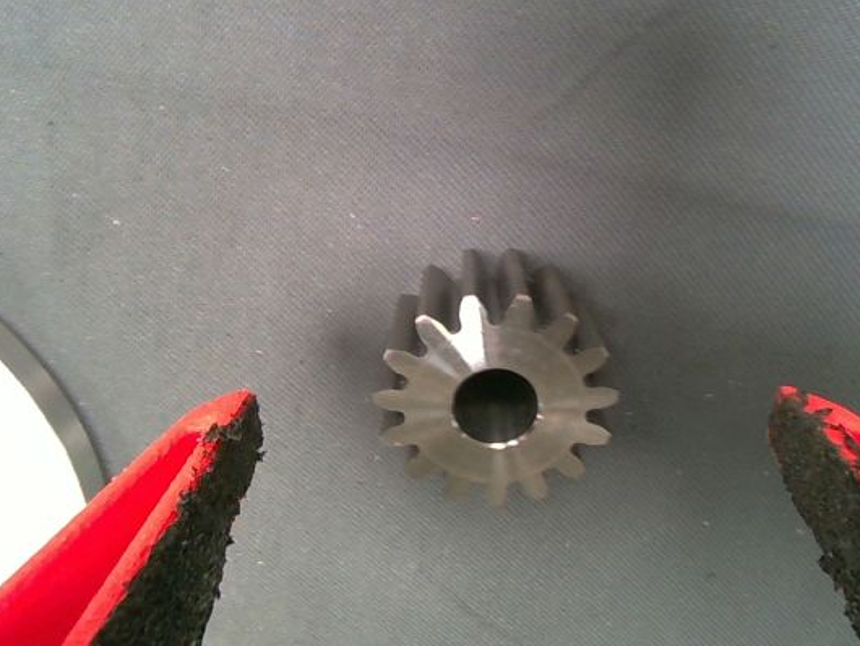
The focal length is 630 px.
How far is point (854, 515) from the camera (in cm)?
7.7
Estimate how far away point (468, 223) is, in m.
0.13
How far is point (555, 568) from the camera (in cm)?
14.8
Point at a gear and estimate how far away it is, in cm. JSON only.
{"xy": [494, 357], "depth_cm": 11.0}
